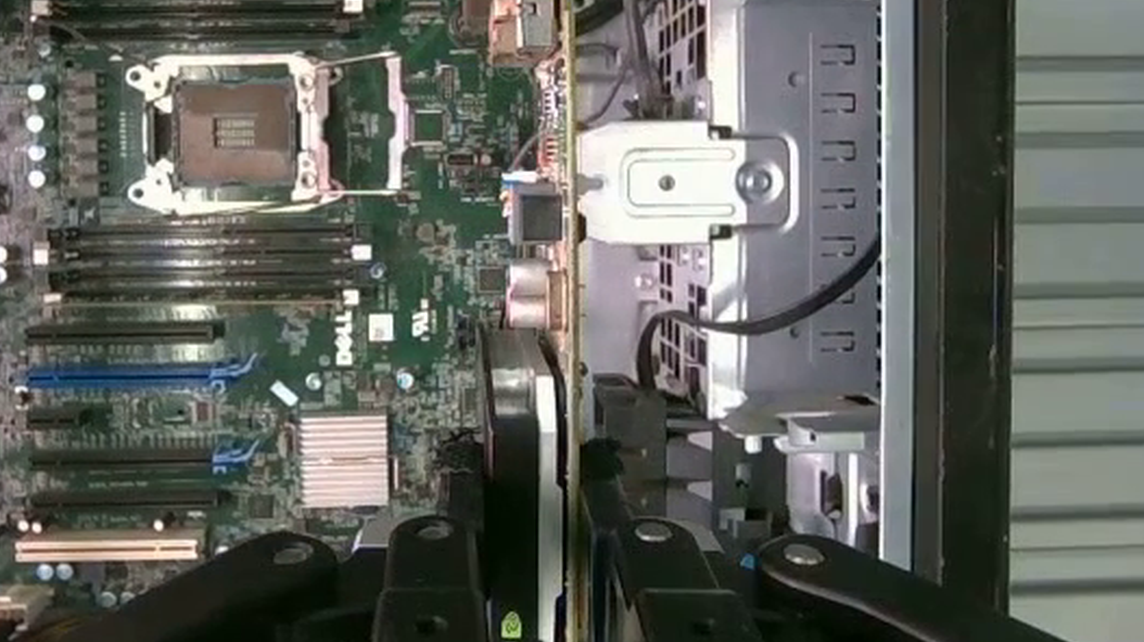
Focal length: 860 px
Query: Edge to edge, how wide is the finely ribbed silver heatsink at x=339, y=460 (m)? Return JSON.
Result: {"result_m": 0.043}
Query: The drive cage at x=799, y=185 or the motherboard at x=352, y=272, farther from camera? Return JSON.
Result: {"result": "motherboard"}
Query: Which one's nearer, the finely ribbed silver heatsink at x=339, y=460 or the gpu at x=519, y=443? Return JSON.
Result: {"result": "gpu"}
